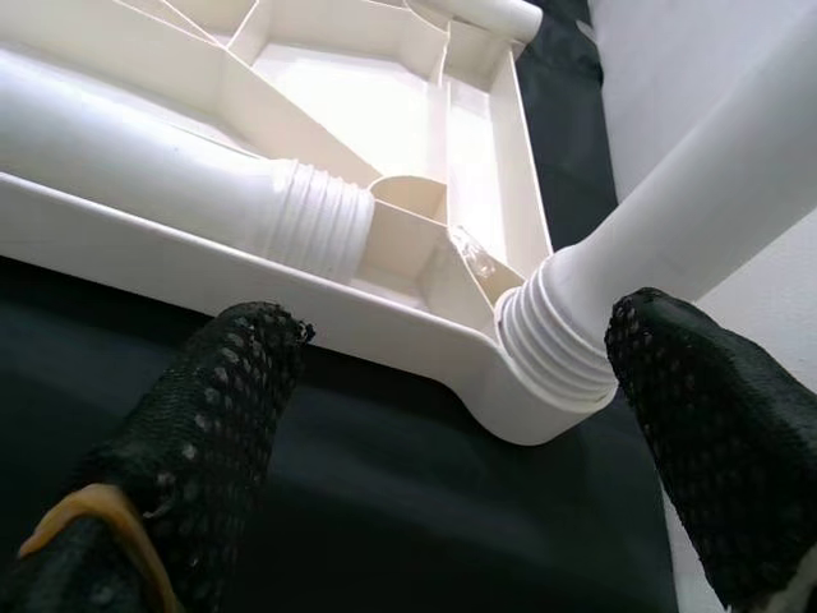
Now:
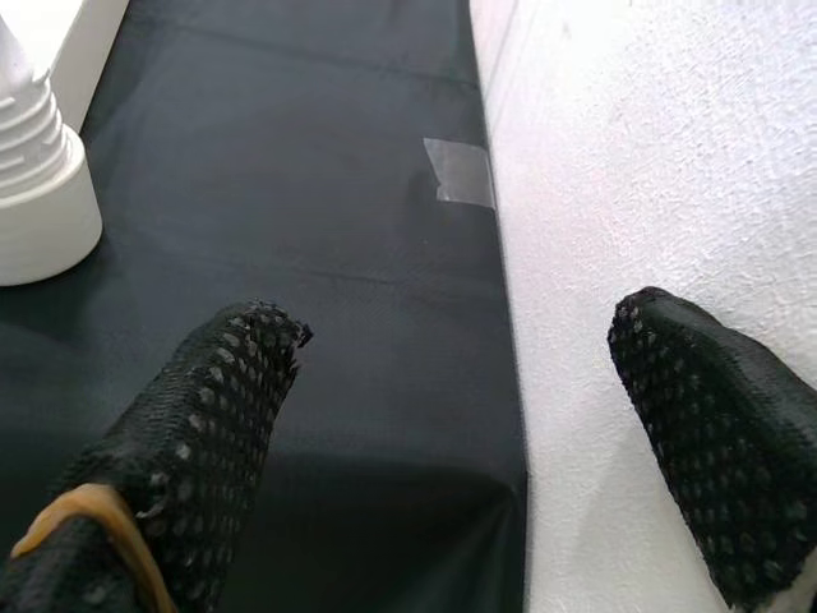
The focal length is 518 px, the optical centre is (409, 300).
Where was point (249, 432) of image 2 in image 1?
on the gripper
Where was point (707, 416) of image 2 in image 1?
on the gripper
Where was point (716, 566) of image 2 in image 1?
on the gripper
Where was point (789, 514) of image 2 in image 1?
on the gripper
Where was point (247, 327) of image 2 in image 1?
on the gripper
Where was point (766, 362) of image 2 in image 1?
on the gripper
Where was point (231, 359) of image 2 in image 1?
on the gripper
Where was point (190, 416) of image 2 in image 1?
on the gripper
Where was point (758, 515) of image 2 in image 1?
on the gripper
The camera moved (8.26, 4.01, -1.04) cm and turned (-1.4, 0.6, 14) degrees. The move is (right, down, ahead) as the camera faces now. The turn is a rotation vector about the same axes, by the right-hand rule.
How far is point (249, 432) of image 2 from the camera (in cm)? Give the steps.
Same point in image 1: it moves with the camera, so can't triangulate
Depth ≈ 7.4 cm
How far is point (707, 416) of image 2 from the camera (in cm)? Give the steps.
Same point in image 1: it moves with the camera, so can't triangulate
Depth ≈ 7.1 cm
